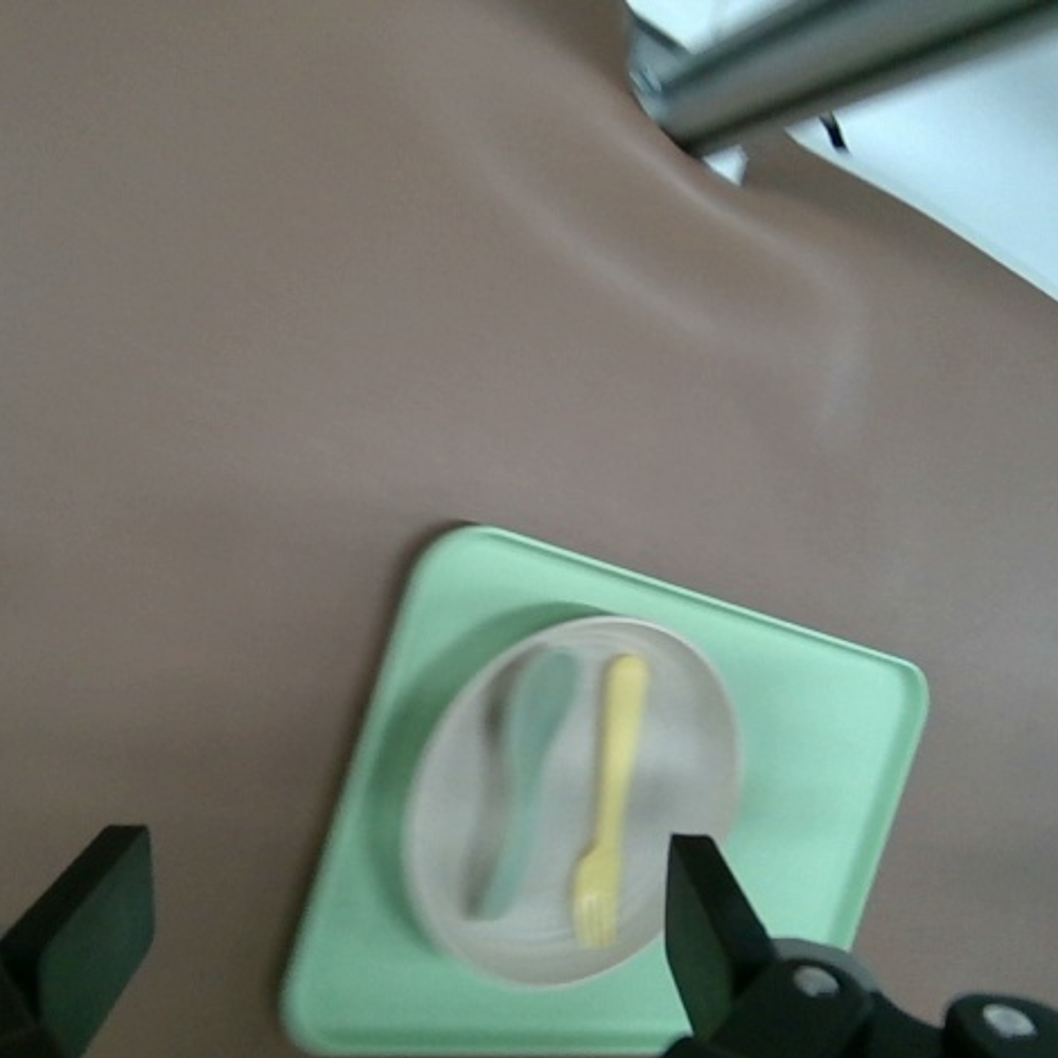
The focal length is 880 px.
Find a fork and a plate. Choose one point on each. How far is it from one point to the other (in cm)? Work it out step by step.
Fork: pixel (626, 677), depth ~ 44.4 cm
Plate: pixel (686, 768), depth ~ 47.5 cm
Offset in the image plane ~ 6.7 cm
Depth offset = 47.5 - 44.4 = 3.1 cm
Straight-line distance = sqrt(offset in the image plane**2 + depth offset**2) = sqrt(6.7**2 + 3.1**2) = 7.4 cm
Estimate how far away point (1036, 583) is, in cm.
61.5
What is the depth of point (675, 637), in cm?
44.4
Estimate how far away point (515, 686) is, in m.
0.421
